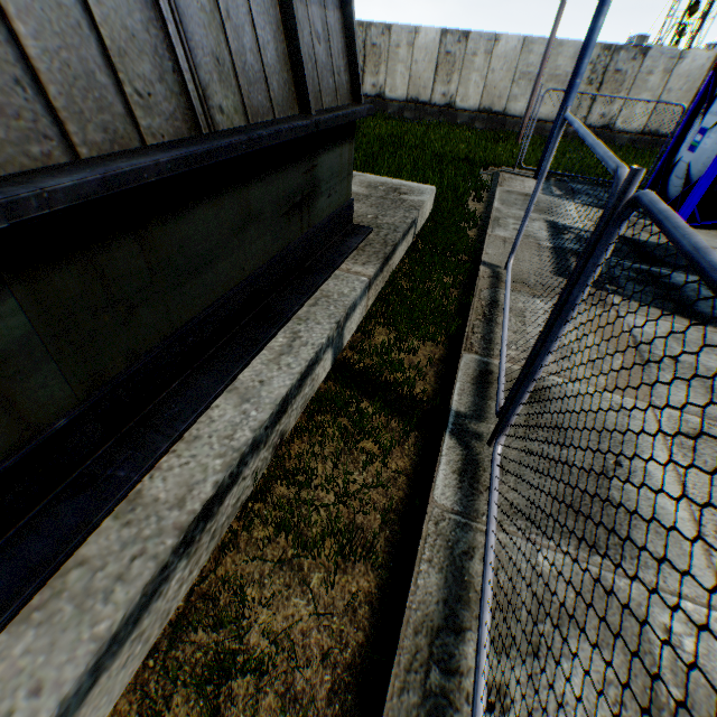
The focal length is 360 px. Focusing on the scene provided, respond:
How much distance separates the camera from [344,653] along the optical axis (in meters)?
2.13

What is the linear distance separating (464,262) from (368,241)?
75.3 inches

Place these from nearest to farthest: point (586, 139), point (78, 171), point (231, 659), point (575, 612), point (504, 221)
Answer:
point (78, 171) → point (231, 659) → point (575, 612) → point (586, 139) → point (504, 221)

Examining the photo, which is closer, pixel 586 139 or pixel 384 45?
pixel 586 139

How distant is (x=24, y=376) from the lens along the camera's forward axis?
1.71 m

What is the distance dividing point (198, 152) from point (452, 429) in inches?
111

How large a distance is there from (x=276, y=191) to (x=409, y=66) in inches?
767

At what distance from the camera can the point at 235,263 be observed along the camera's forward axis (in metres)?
3.04

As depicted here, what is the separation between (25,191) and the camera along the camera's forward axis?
52.9 inches

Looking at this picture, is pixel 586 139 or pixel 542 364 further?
pixel 586 139

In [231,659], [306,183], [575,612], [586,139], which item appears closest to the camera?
[231,659]

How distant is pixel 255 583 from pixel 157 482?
0.94 metres

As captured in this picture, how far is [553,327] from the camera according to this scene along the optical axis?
7.32ft

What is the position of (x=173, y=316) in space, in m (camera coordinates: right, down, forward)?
(-1.31, -0.30, 2.52)

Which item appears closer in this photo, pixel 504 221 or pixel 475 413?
pixel 475 413

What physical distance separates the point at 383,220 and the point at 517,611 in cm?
524

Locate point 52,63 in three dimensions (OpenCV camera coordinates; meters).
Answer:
(-1.34, -1.29, 1.57)

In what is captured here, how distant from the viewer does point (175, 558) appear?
1.92 meters

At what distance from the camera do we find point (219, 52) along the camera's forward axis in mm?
2416

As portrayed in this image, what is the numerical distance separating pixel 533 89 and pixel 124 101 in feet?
53.6

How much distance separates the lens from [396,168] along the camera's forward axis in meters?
10.2

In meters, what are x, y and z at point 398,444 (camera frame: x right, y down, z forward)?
(0.36, 0.78, 3.25)

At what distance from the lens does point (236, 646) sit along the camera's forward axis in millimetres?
2113
